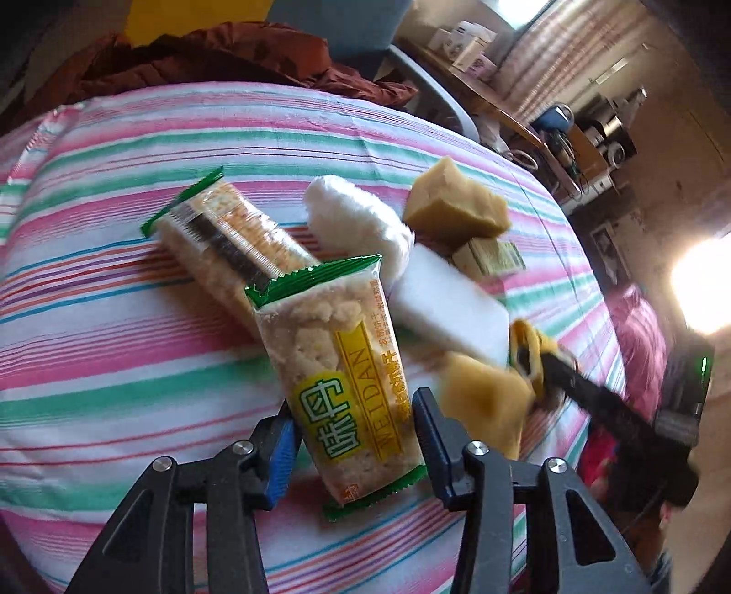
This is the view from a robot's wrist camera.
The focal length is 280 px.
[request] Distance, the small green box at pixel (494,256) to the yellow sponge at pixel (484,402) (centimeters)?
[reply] Close to 12.5 centimeters.
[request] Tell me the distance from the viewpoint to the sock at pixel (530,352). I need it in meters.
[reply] Around 0.193 meters.
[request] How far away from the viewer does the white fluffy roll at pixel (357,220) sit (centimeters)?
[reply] I'd say 15.4 centimeters.
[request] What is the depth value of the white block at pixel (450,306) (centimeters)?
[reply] Maybe 18.0 centimeters.
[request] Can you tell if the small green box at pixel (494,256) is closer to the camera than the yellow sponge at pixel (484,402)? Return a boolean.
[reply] false
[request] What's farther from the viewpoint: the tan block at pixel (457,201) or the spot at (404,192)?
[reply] The spot at (404,192), by depth.
